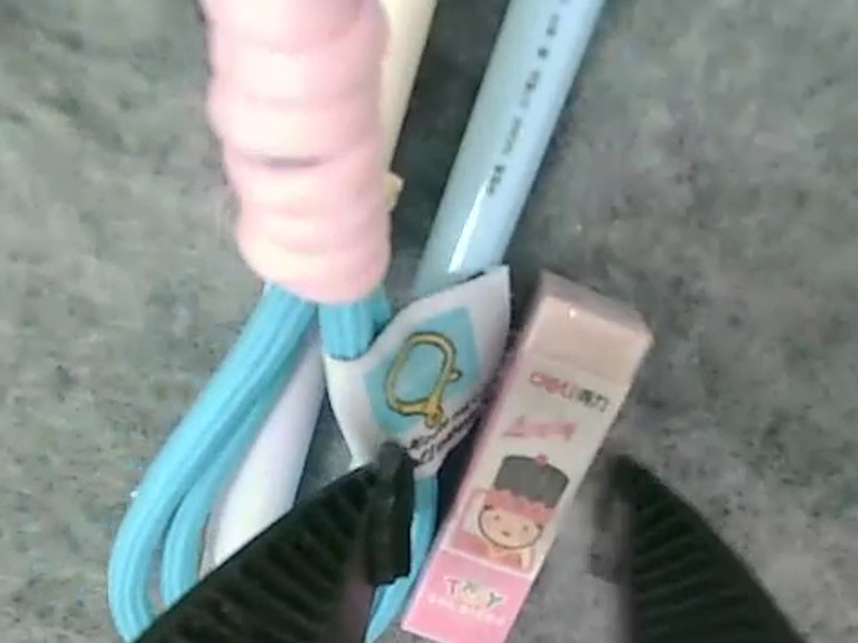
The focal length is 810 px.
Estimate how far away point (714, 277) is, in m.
0.122
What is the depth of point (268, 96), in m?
0.084
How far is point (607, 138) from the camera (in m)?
0.114
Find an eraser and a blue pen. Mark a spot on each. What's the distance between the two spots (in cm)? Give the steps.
Eraser: pixel (522, 465), depth ~ 12.6 cm
Blue pen: pixel (522, 102), depth ~ 10.8 cm
Gap in the image plane ~ 5.1 cm
Depth gap = 12.6 - 10.8 = 1.8 cm
Distance = sqrt(gap in the image plane**2 + depth gap**2) = sqrt(5.1**2 + 1.8**2) = 5.4 cm
